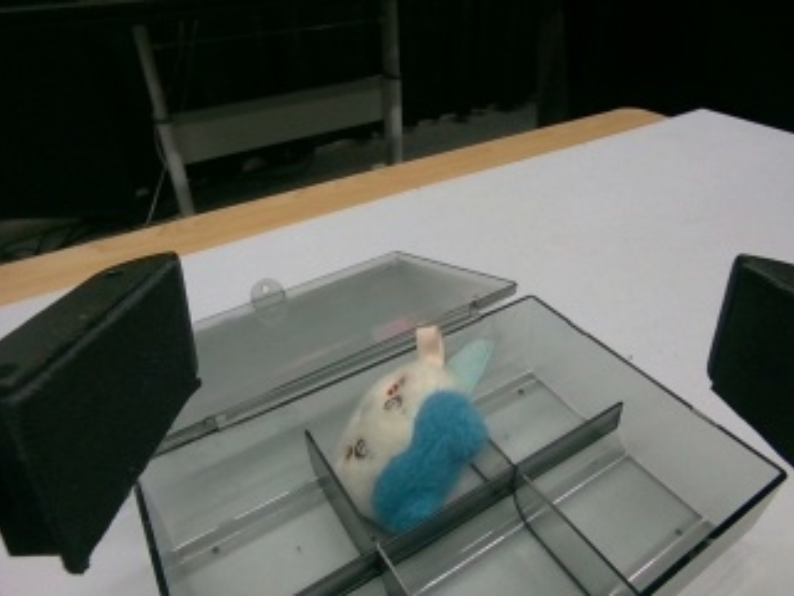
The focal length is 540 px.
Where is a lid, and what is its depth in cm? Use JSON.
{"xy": [286, 341], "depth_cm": 30.5}
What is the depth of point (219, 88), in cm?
219.5
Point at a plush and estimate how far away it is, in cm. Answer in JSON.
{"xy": [413, 440], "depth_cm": 19.6}
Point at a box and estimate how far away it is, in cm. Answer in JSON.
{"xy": [611, 490], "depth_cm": 22.1}
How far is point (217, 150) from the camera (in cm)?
175.9
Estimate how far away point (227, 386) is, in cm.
27.5
